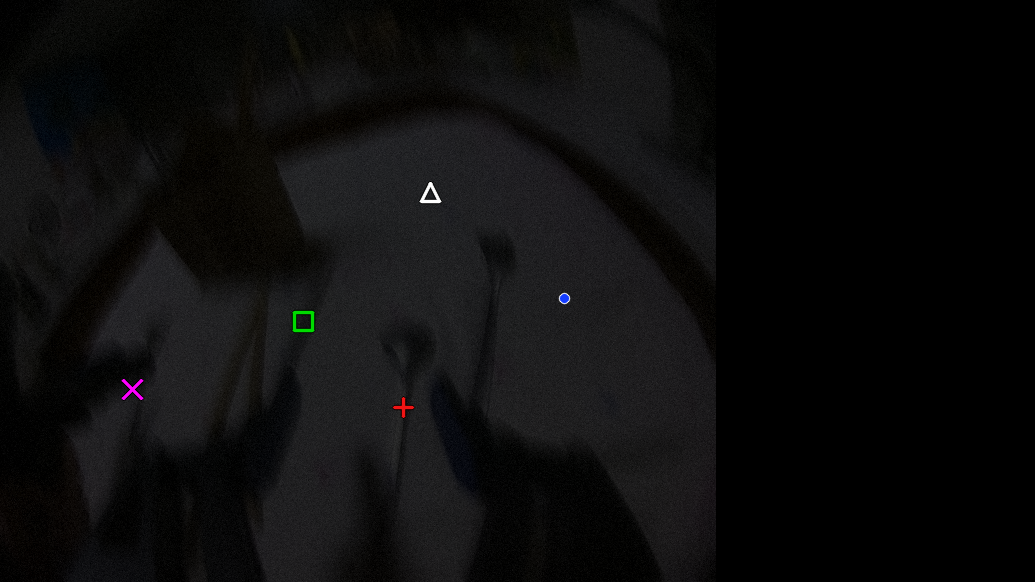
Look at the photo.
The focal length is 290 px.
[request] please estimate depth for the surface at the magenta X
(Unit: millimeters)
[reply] 232 millimetres
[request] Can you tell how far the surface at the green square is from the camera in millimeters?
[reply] 228 millimetres
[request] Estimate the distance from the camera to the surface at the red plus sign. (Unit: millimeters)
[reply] 154 millimetres
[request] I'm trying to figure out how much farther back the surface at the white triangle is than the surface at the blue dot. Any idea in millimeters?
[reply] 147 millimetres
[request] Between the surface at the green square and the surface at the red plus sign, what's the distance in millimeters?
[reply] 110 millimetres
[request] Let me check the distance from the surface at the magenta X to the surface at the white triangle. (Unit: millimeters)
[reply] 410 millimetres
